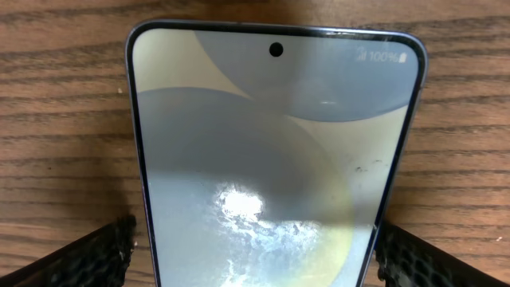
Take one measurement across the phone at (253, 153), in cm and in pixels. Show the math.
Actual size ~ 8.1 cm
Edge pixels: (138, 153), (400, 153)
Size in pixels = 400 - 138 = 262 px
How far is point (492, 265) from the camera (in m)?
0.100
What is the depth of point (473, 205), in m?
0.090
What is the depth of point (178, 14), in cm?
6.9
